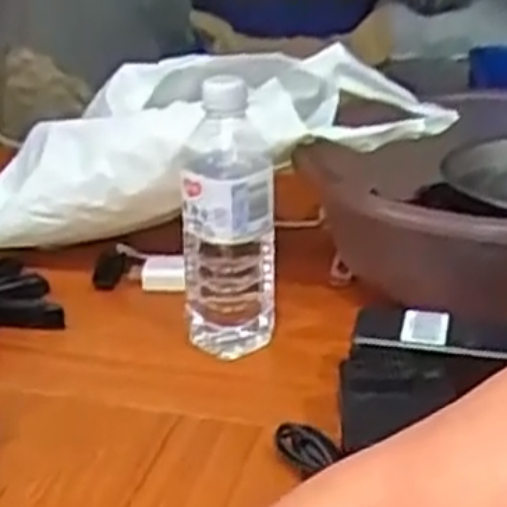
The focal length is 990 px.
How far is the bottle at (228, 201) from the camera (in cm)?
74.8
